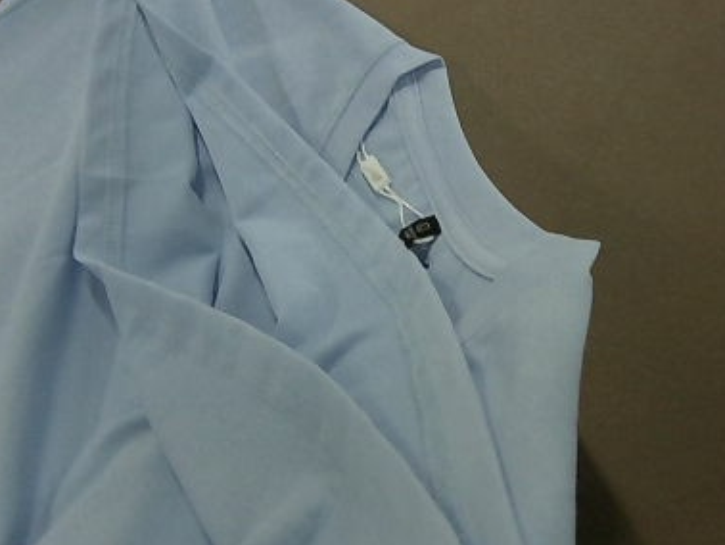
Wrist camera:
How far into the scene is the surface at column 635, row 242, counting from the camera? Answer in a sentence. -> Relative to the camera, the surface at column 635, row 242 sits at a depth of 34.2 cm.
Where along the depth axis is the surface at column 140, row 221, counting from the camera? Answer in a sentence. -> The depth of the surface at column 140, row 221 is 38.4 cm.
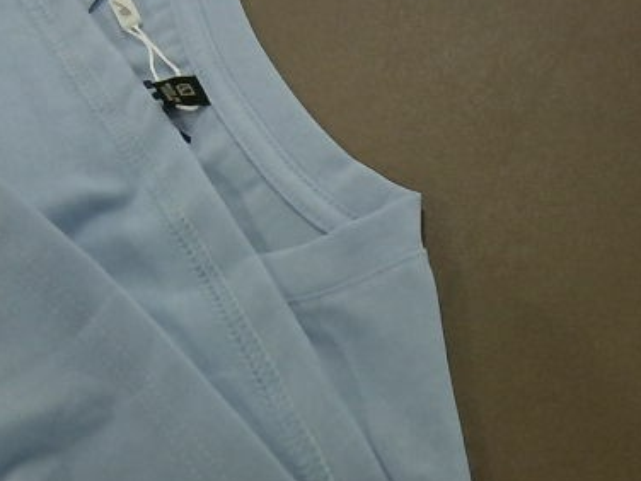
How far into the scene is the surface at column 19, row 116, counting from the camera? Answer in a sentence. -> Relative to the camera, the surface at column 19, row 116 sits at a depth of 28.4 cm.
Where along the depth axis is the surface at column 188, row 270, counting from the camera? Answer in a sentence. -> The depth of the surface at column 188, row 270 is 24.3 cm.
